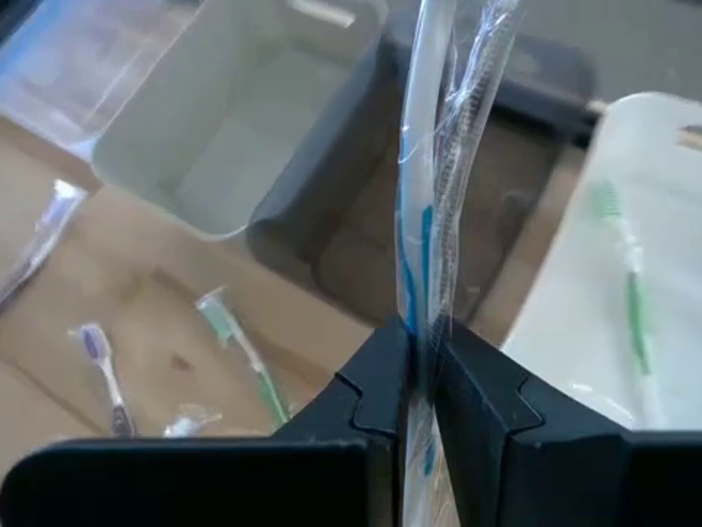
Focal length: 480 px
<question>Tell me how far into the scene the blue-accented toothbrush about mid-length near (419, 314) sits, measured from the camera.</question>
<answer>Around 11.1 centimeters</answer>
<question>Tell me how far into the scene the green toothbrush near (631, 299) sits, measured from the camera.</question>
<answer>Around 27.8 centimeters</answer>
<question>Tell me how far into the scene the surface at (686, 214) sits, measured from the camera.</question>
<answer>Around 28.9 centimeters</answer>
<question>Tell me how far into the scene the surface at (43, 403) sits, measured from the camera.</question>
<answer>Around 37.0 centimeters</answer>
